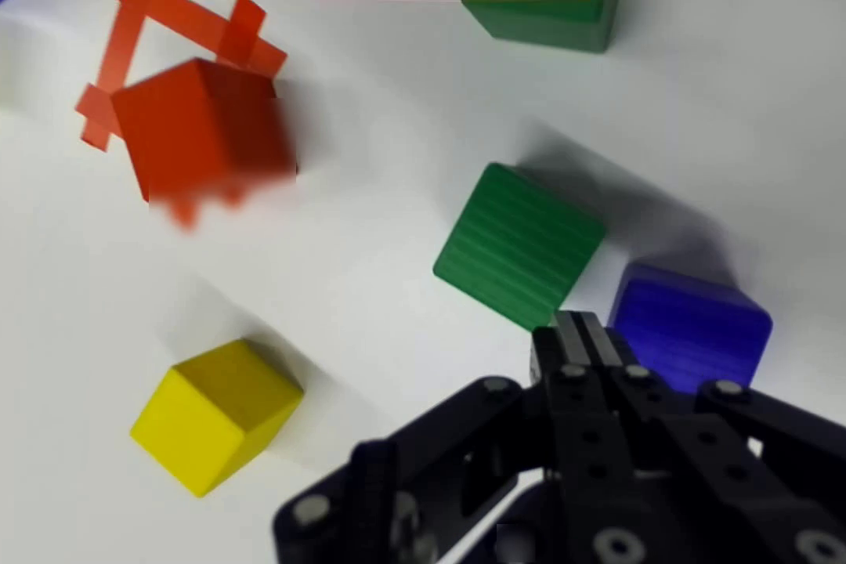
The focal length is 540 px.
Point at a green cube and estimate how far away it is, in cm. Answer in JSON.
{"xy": [520, 246], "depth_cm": 19.6}
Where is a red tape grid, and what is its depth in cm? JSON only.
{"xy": [191, 23], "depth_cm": 27.1}
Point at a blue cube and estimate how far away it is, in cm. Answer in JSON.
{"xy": [690, 329], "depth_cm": 18.5}
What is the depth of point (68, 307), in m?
0.33
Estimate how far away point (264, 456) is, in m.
0.30
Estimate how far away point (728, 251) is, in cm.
22.5
